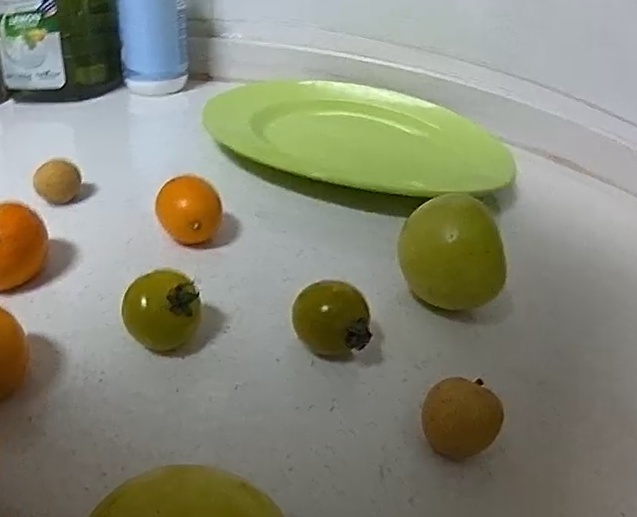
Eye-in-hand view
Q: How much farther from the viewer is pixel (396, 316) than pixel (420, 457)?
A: 6.0 cm
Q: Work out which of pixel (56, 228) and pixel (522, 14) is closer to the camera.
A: pixel (56, 228)
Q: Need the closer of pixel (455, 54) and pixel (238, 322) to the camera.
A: pixel (238, 322)
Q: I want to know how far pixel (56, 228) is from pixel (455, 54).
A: 37.6 cm
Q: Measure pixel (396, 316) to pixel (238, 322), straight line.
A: 6.8 cm
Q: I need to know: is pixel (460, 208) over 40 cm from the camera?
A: no
